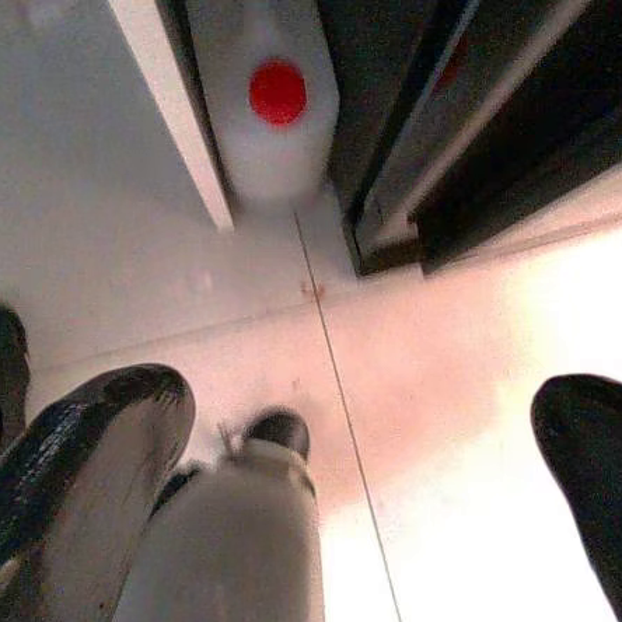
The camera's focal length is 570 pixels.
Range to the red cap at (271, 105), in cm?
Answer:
40.9
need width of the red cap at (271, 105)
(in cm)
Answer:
4.1
